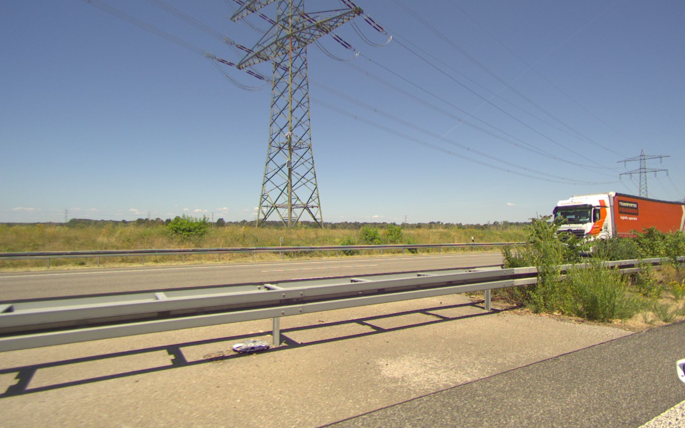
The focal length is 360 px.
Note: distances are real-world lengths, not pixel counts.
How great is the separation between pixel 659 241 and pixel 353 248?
65.7 feet

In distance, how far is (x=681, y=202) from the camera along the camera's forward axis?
31.0 m

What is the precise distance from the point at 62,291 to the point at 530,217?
1141cm

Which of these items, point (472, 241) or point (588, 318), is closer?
point (588, 318)

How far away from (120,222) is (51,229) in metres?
3.60

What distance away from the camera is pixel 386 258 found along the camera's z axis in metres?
20.0

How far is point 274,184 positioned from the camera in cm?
4780

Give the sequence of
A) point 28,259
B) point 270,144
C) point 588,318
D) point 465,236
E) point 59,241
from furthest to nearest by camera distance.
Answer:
1. point 270,144
2. point 465,236
3. point 59,241
4. point 28,259
5. point 588,318

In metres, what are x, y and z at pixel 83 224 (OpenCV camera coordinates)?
(-17.14, 0.66, 24.00)

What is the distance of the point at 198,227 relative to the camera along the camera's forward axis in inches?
995

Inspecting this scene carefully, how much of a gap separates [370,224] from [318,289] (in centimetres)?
2731

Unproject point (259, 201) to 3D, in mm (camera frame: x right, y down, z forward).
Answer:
(-10506, -1505, 45829)

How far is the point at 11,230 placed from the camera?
2013 centimetres

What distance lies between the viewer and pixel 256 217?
1801 inches

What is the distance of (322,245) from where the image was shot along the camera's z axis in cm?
2470

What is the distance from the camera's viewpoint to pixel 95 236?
21.7 meters

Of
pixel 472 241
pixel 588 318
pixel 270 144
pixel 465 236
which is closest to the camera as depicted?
pixel 588 318

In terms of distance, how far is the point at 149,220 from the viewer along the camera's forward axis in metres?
25.4

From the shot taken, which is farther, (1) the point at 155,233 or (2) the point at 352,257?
(1) the point at 155,233

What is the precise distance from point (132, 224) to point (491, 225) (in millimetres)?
36676

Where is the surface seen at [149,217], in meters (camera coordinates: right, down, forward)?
(-13.41, 0.25, 25.21)

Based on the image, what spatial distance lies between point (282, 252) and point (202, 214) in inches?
252

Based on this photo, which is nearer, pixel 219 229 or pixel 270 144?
pixel 219 229
